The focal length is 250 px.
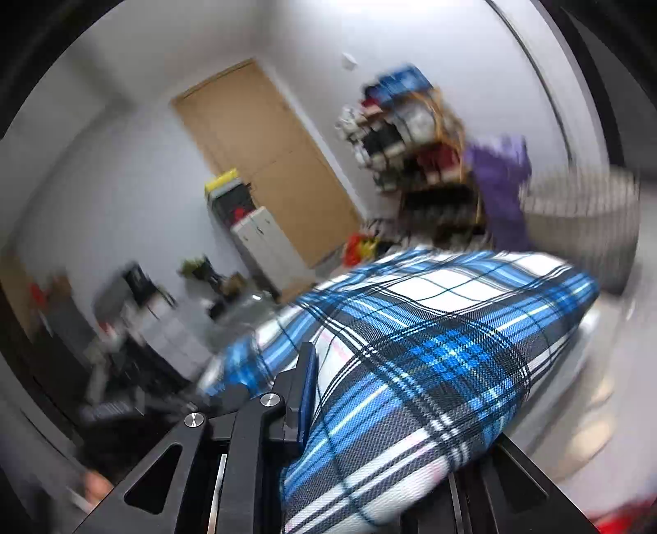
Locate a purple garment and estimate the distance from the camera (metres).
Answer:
[501, 181], 0.717 metres

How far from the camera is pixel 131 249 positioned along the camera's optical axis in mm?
1510

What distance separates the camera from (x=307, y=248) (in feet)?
6.960

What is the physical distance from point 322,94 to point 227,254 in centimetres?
143.1

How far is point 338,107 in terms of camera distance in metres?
1.460

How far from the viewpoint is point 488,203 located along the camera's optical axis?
32.90 inches

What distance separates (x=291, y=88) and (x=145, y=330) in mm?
2203

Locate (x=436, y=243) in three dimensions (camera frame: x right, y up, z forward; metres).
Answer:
(0.549, 0.235, 1.298)

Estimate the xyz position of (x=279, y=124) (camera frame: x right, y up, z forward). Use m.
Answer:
(-0.463, 1.343, 1.756)

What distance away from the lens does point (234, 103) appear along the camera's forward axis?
61.20 inches

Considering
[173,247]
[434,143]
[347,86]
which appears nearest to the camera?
[434,143]

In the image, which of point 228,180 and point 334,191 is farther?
point 334,191

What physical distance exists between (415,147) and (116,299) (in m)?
2.208

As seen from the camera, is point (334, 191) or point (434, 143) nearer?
point (434, 143)

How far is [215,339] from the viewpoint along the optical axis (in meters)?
1.382

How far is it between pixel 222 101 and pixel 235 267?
4.654 feet

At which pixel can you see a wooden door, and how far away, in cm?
(267, 164), 181.8 cm

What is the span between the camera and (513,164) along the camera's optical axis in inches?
24.88

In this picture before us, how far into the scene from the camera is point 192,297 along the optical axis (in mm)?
1804

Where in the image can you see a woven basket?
(579, 214)
